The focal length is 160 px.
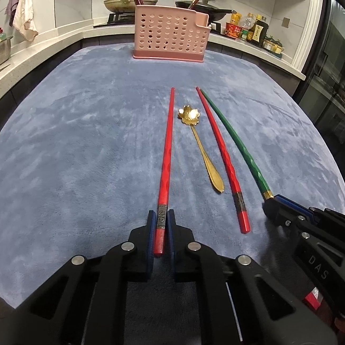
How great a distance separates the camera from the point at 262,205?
0.152 meters

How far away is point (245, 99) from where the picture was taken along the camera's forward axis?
0.272 metres

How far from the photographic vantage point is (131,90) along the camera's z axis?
9.07 inches

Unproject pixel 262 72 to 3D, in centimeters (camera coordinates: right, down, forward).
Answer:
(34.1, -36.9, 45.5)

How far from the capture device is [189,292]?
10.1 centimetres

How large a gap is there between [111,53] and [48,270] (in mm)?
499

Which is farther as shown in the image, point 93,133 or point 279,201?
point 93,133

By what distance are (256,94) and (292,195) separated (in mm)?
246

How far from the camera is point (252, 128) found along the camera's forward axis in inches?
8.68

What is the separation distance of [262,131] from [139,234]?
0.761ft

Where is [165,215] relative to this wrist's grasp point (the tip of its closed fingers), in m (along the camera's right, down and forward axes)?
(0.004, 0.000, -0.001)

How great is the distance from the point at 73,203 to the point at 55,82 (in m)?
0.291

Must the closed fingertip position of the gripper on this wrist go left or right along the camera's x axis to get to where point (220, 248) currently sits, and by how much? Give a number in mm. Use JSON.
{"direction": "right", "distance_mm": 51}

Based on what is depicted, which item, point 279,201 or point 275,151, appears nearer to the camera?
point 279,201

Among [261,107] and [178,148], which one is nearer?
[178,148]

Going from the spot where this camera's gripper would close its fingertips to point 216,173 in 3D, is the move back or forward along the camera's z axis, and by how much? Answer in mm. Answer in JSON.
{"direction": "forward", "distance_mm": 31}

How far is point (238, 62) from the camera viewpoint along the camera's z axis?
0.444 m

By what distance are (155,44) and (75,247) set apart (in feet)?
1.362

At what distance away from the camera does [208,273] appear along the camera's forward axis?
56mm

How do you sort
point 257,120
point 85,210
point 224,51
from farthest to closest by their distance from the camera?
point 224,51, point 257,120, point 85,210

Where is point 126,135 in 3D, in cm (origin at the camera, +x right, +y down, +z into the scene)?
(-5.1, -4.1, 17.5)

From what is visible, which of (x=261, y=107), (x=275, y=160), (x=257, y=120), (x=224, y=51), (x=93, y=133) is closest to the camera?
(x=93, y=133)

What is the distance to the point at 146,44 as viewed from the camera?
0.968 ft

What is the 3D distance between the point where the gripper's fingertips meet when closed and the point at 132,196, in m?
0.030

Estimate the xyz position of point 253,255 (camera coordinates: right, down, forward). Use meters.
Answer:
(0.075, 0.075, 0.122)

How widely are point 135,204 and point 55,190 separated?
8.1cm

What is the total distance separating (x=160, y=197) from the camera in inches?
5.49
